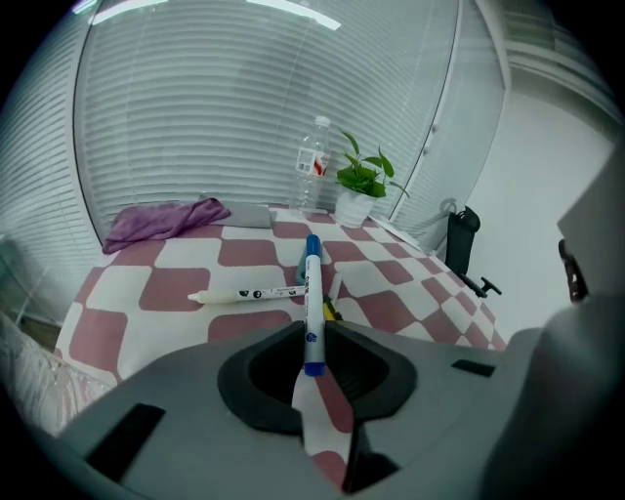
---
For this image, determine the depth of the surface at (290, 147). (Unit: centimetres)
~33.9 centimeters

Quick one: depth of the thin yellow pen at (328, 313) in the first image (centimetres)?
~14.7 centimeters

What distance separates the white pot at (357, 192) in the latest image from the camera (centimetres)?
~31.9 centimeters

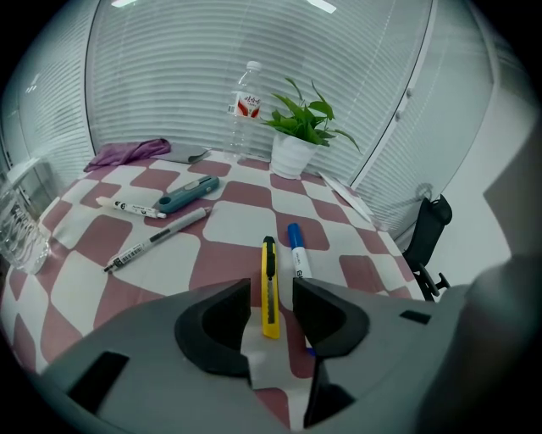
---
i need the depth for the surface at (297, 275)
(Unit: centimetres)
~12.6 centimeters

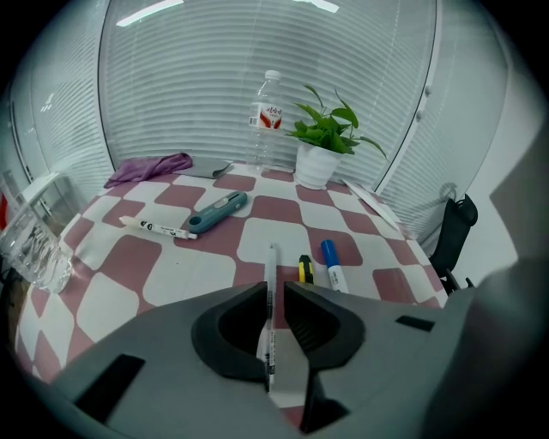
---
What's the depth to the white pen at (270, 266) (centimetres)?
~14.0 centimeters

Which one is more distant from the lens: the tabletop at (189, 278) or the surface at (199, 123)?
the surface at (199, 123)

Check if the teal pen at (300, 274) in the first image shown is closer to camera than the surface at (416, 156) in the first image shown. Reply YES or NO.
YES

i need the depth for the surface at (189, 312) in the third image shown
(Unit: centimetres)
~5.3 centimeters

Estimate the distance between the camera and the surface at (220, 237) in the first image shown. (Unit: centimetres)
~22.9 centimeters

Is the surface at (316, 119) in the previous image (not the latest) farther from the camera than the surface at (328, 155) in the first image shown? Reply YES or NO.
NO

